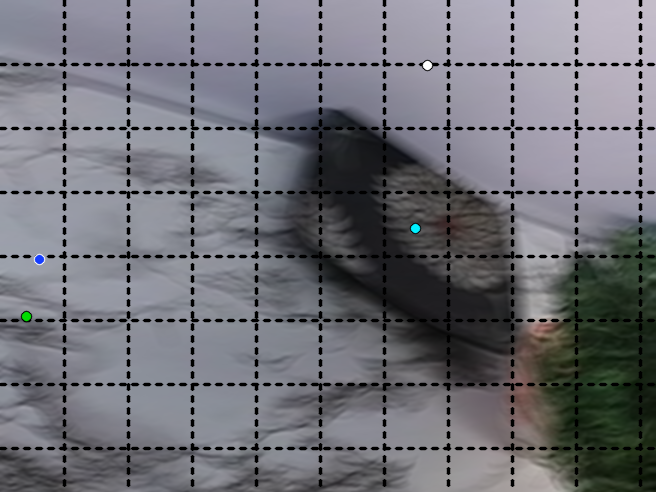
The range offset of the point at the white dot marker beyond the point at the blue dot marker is 8.4 inches.
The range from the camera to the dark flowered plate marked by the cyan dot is 20.4 inches.
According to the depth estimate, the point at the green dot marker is 11.7 inches from the camera.
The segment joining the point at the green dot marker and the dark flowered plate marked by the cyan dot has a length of 12.5 inches.
